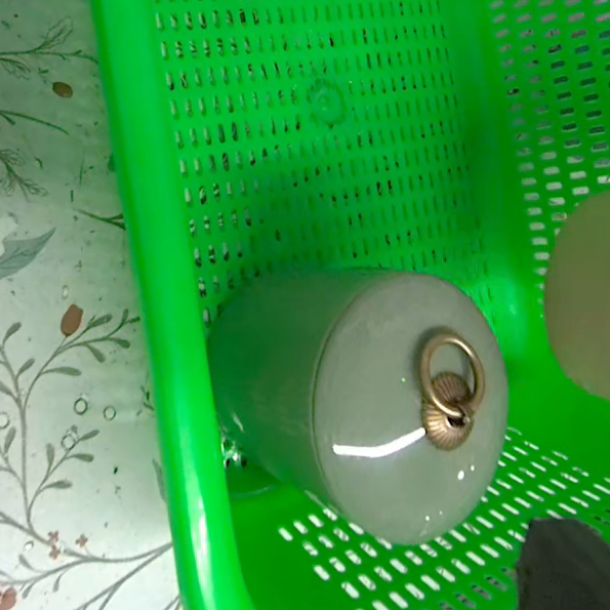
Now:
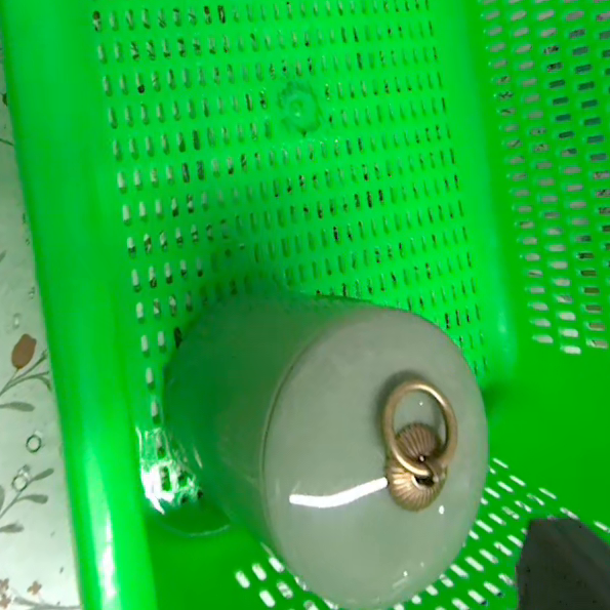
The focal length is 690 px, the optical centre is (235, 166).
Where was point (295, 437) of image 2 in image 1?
[341, 387]
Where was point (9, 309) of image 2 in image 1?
[59, 281]
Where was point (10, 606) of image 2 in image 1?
[60, 557]
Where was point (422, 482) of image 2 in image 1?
[455, 423]
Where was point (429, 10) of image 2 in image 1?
[438, 14]
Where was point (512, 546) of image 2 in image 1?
[530, 504]
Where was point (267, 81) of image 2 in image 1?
[292, 76]
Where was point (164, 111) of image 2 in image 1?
[200, 101]
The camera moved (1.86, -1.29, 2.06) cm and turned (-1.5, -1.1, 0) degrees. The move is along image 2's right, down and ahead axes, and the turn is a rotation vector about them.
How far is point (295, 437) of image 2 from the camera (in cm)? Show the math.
In image 1: (341, 387)
Lens distortion: small, but non-square pixels can throw off triangulation
Estimated depth ≈ 18.4 cm
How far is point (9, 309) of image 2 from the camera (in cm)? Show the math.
In image 1: (59, 281)
Lens distortion: small, but non-square pixels can throw off triangulation
Estimated depth ≈ 24.3 cm
